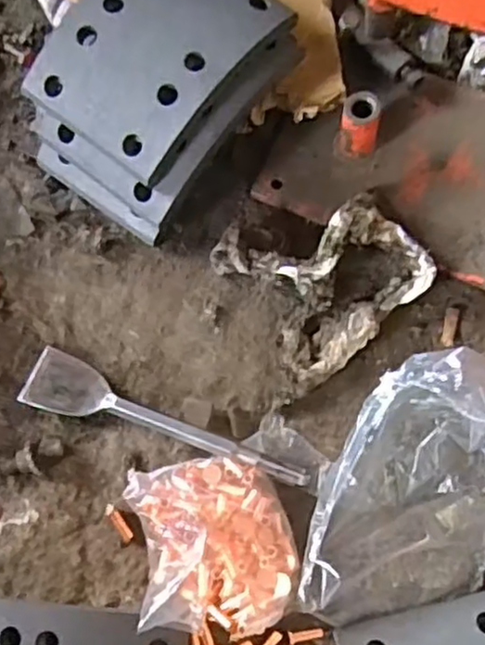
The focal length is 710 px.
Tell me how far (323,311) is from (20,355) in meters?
0.250

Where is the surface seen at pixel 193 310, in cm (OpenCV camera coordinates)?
(-4.0, -0.9, 58.0)

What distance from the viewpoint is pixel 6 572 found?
51.4 centimetres

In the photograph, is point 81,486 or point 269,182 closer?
point 81,486

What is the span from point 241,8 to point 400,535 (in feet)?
1.365

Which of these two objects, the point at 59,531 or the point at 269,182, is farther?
the point at 269,182

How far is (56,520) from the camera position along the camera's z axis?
0.527 metres

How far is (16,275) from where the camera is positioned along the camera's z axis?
1.940ft

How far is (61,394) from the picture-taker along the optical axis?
1.826 ft

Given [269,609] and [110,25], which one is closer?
[269,609]

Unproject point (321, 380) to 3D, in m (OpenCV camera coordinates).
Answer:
(0.061, 0.045, 0.552)

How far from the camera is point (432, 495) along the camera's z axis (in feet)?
1.739

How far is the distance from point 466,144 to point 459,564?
339mm

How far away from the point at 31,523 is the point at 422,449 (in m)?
0.303

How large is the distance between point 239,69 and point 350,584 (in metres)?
0.387

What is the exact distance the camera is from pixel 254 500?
1.699ft

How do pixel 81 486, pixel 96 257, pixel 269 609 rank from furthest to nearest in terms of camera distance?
pixel 96 257, pixel 81 486, pixel 269 609

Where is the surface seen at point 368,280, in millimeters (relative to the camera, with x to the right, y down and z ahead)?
(103, -34, 589)

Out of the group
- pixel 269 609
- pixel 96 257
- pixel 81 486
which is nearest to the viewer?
pixel 269 609

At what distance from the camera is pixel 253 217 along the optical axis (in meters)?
0.604

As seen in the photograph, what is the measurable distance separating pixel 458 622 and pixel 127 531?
0.809ft

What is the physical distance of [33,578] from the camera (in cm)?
51.2

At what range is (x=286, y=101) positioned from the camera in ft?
1.989
